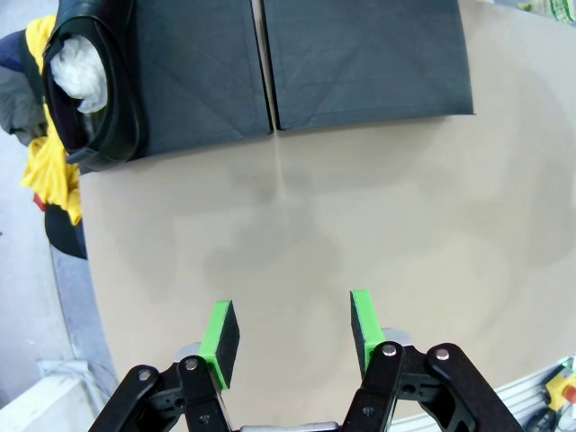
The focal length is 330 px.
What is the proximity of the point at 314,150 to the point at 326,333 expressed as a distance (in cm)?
21.6

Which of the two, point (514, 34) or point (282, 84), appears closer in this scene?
point (282, 84)

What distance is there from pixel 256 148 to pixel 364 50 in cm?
16.2

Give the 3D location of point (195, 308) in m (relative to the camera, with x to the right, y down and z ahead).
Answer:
(-0.115, 0.104, 0.372)

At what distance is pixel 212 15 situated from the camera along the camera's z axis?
268 mm

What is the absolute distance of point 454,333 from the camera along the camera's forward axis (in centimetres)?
38.1

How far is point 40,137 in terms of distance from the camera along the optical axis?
695 mm

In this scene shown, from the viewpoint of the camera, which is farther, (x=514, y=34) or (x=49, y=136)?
(x=49, y=136)

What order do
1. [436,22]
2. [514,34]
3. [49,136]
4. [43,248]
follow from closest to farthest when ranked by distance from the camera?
[436,22]
[514,34]
[49,136]
[43,248]

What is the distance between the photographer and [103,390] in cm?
128.5

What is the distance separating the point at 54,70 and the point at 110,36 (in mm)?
61

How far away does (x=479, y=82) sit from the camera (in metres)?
0.366

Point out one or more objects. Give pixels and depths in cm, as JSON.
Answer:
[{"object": "stand", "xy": [361, 63], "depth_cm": 29.1}, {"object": "placed shoe", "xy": [91, 86], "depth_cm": 23.0}]

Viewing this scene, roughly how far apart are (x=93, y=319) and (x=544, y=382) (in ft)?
5.525

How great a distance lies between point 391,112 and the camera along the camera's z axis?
0.305 m

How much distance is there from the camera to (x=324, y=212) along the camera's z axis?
370mm

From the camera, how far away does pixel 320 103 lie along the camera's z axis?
0.300m

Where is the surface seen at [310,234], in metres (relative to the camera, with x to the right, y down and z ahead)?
(0.021, 0.015, 0.371)
